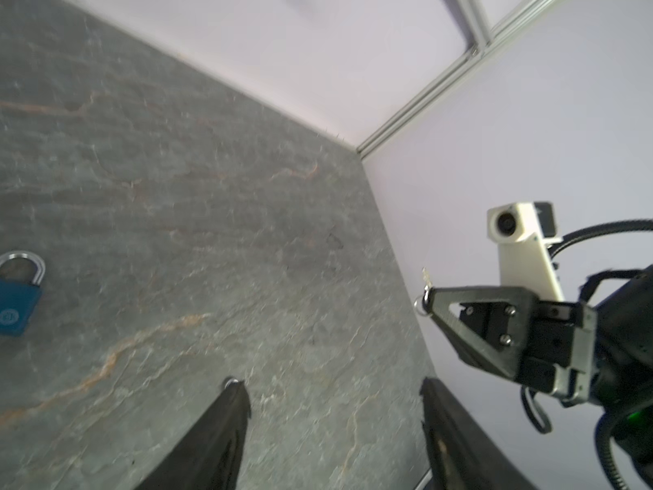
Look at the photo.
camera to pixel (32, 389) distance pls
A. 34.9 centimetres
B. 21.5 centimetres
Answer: B
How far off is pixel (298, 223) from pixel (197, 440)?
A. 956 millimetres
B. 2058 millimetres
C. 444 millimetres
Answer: C
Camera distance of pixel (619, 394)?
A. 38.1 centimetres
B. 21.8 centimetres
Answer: B
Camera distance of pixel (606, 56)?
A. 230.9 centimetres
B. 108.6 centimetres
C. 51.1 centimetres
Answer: C
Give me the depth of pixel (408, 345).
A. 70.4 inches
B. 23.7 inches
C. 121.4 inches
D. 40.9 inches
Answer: B
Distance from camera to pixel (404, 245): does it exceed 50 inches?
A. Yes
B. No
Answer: B
